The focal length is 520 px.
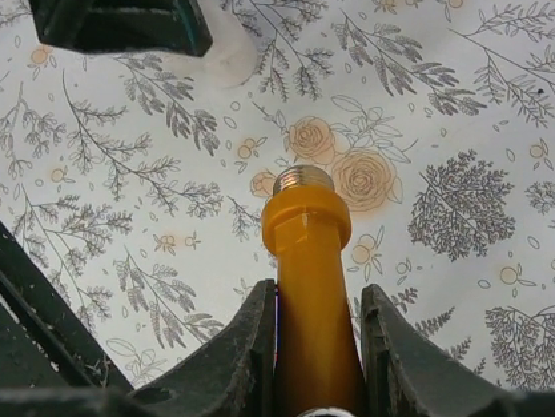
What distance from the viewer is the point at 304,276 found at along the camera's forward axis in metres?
0.134

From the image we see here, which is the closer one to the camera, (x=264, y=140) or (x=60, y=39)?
(x=60, y=39)

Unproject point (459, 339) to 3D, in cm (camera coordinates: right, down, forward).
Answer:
(9.7, 6.9, 26.5)

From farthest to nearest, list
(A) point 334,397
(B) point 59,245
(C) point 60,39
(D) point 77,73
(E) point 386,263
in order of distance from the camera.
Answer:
(D) point 77,73 > (B) point 59,245 > (E) point 386,263 > (C) point 60,39 > (A) point 334,397

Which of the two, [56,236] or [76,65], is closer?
[56,236]

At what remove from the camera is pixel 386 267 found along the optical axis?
28.6cm

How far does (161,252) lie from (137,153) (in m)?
0.069

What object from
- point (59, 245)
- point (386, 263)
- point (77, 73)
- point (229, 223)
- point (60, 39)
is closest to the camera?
point (60, 39)

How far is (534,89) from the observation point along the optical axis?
28.8cm

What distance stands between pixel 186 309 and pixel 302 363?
0.677ft

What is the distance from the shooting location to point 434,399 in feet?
0.226

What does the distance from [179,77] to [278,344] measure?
26.7cm

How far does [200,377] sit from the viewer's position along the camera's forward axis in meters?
0.084

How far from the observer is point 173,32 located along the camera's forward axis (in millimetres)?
259

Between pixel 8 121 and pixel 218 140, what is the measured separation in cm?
15.8

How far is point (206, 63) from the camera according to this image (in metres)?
0.326

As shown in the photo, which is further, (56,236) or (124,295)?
(56,236)

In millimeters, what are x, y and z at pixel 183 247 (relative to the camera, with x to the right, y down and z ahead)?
(-57, 24, 323)

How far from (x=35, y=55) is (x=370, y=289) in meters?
0.347

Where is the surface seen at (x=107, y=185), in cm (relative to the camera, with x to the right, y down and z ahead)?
(-10.9, -1.4, 34.8)

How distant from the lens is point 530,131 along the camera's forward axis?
283 millimetres

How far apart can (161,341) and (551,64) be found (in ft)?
0.913

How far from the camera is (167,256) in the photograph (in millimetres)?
324
